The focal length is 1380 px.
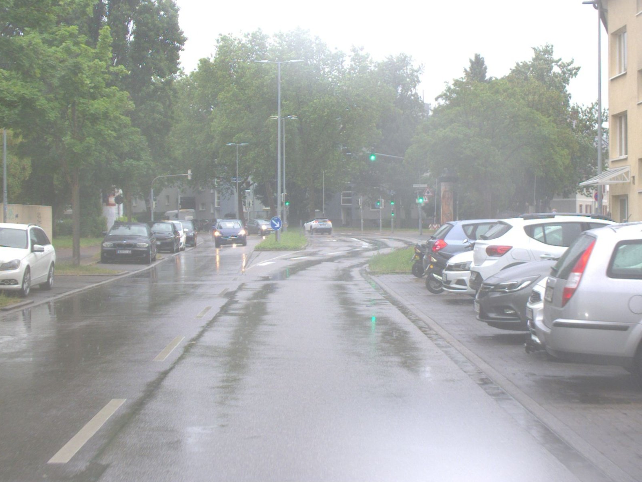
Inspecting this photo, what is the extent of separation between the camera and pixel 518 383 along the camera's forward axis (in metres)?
12.7

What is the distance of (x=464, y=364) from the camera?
14476 mm

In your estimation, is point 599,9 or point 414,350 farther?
point 599,9

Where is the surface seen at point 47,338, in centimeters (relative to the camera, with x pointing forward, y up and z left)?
(2791, -197, 555)

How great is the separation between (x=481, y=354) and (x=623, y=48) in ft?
104

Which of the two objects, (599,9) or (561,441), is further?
(599,9)

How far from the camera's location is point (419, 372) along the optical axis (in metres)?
13.6

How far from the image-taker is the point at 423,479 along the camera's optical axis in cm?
809

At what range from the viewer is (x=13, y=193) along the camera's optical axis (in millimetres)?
55569

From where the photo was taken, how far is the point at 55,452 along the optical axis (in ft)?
29.3

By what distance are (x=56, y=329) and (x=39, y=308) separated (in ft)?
6.24

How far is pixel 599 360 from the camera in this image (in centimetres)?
1183

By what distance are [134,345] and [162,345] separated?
37 centimetres

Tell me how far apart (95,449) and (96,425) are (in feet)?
3.32

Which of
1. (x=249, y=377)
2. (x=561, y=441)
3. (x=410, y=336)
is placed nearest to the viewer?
(x=561, y=441)

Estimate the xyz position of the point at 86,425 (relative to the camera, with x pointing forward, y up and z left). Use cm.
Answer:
(1010, -134, 172)

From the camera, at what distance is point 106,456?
8843 millimetres

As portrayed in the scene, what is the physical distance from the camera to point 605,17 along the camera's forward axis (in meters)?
45.7

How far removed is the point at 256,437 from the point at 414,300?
52.0 ft

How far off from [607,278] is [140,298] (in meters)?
36.3

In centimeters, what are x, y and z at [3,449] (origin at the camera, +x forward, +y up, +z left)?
(917, -138, 212)

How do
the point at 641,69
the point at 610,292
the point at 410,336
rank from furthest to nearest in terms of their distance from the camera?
the point at 641,69 → the point at 410,336 → the point at 610,292

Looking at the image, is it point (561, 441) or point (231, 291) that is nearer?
point (561, 441)
